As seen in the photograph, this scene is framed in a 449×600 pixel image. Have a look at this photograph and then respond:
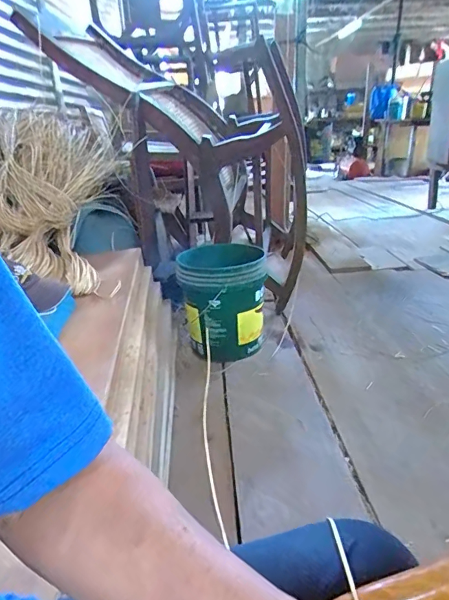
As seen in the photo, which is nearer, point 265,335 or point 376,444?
point 376,444

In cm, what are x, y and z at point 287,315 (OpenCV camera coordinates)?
(24.8, 6.2, 170.3)

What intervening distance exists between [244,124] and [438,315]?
3.726ft

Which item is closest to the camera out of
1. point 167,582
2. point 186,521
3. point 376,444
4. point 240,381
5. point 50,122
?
point 167,582

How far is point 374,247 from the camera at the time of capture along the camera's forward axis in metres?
2.58

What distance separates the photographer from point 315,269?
2286 mm

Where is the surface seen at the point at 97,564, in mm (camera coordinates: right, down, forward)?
(-74, 153, 252)

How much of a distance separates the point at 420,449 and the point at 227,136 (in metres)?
1.49

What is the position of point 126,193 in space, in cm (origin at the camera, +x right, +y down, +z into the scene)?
(-35.0, -38.0, 154.9)

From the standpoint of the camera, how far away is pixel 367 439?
1.05 metres

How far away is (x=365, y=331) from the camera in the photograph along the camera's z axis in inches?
59.27

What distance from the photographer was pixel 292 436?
1084mm

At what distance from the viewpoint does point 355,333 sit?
1508 mm

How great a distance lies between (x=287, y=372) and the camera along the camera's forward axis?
1.37 metres

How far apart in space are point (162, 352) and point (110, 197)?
2.054 ft

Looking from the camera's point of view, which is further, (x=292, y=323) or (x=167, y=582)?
(x=292, y=323)

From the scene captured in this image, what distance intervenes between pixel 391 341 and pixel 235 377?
1.760 feet

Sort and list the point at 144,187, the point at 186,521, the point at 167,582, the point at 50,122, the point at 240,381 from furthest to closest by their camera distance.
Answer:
the point at 50,122 > the point at 144,187 > the point at 240,381 > the point at 186,521 > the point at 167,582

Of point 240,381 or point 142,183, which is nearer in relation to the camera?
point 240,381

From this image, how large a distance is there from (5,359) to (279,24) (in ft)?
8.28

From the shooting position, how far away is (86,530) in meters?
0.26

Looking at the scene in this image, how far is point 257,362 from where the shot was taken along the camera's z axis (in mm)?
1404

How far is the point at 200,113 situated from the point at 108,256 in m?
0.93
